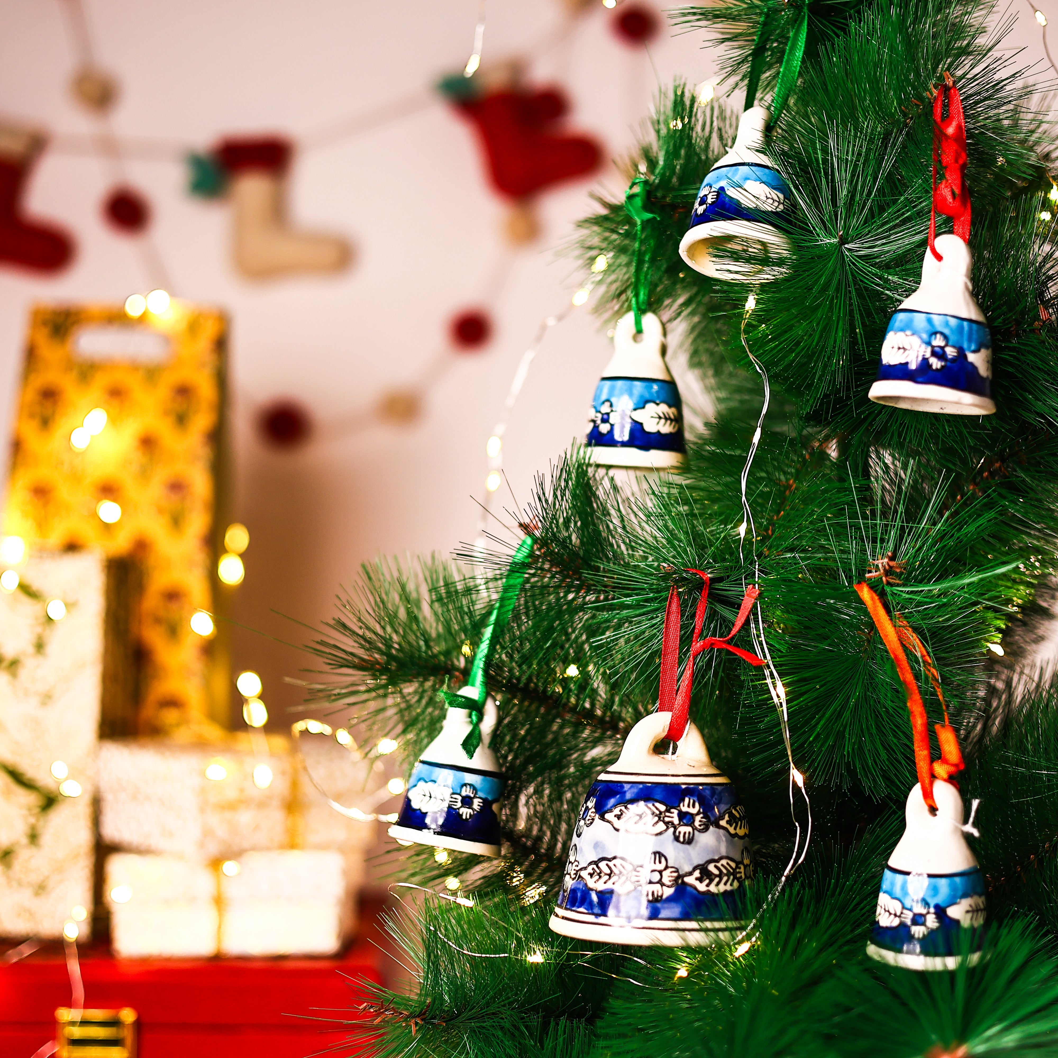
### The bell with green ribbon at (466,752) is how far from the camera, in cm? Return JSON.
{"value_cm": 72.6}

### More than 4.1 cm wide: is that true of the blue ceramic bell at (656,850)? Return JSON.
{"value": true}

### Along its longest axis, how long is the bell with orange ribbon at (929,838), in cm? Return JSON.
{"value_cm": 14.5}

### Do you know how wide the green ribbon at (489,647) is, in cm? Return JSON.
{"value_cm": 0.7}

